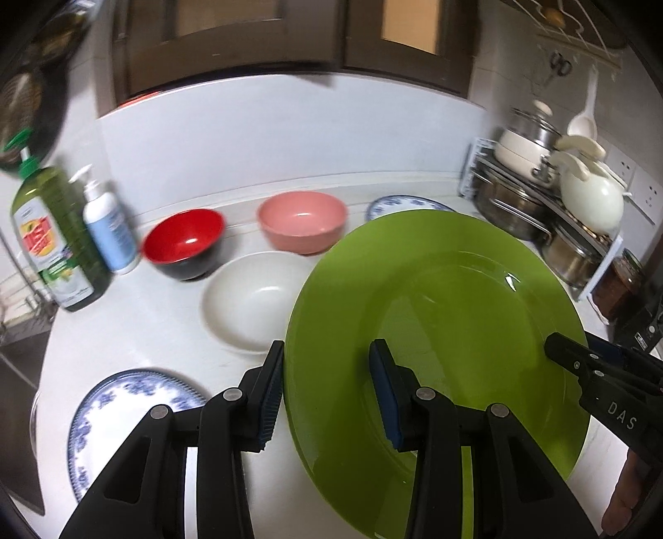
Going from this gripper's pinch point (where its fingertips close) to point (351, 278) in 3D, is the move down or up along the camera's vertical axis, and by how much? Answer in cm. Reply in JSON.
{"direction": "up", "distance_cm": 3.6}

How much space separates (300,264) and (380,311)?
0.149 metres

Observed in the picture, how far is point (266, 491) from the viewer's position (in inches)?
5.70

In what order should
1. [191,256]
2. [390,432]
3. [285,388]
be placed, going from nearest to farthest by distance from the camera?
[390,432] < [285,388] < [191,256]

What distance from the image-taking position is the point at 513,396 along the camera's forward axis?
0.367ft

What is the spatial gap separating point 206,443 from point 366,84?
443 mm

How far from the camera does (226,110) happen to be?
0.272 m

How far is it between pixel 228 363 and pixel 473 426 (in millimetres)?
221

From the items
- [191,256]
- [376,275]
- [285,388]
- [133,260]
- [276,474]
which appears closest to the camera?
[285,388]

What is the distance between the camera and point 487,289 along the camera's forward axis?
14.6cm

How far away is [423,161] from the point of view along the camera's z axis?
0.456 meters

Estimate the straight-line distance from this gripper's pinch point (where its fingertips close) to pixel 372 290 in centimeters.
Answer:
3.8

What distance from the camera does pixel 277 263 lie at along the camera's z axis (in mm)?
269

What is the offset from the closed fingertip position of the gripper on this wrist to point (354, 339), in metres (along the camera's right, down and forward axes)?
(0.012, -0.007, -0.014)

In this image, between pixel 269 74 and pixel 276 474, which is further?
pixel 269 74

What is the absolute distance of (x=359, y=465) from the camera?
0.081m

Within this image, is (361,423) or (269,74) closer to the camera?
(361,423)

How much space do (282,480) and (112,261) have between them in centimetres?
35.8

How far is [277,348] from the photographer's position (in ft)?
0.329

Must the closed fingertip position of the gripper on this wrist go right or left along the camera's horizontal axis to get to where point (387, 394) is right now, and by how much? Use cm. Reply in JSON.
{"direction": "right", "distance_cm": 2.0}

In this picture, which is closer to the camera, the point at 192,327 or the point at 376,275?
the point at 376,275

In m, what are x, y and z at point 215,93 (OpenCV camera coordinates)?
(-0.152, -0.251, 0.247)

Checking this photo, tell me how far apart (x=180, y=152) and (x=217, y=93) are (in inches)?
3.89

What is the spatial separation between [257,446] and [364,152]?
0.441m

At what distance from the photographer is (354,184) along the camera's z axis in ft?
1.402

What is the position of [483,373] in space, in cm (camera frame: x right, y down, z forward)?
(9.0, 5.4, 12.2)

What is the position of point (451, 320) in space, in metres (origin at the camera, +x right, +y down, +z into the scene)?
(0.071, 0.023, 0.135)
